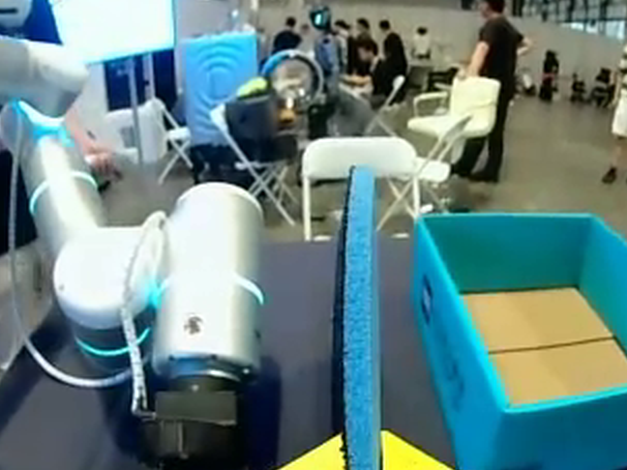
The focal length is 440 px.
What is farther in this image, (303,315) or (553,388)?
(303,315)

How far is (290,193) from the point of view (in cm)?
313.4

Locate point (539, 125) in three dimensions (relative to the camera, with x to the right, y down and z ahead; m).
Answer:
(3.184, -1.655, 5.545)

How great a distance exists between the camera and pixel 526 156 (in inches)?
162.78

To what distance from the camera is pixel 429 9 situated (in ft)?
19.749

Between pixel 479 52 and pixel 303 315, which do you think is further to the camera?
pixel 479 52

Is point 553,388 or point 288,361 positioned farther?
point 288,361

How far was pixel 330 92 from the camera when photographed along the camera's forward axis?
3.344 meters

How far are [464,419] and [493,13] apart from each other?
329.8cm

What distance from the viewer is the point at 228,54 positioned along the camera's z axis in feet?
9.614

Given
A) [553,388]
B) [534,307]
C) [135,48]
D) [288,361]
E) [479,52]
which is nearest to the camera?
[553,388]

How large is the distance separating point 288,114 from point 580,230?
2505 mm

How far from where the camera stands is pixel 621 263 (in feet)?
1.650

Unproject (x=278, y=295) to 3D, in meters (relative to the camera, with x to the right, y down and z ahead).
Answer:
(-0.058, 0.097, 0.705)

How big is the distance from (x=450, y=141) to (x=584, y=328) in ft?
6.761

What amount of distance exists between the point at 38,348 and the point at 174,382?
436 mm

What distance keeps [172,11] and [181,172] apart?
2.621 meters

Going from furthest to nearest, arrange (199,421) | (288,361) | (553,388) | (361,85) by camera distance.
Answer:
(361,85) → (288,361) → (553,388) → (199,421)

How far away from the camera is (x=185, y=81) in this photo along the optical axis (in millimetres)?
3037

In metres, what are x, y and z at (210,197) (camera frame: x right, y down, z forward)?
(-0.101, -0.037, 0.418)

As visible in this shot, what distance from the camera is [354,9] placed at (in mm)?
6181

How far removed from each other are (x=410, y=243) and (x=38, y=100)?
27.94 inches

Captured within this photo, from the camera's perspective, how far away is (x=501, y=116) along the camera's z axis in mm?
3018
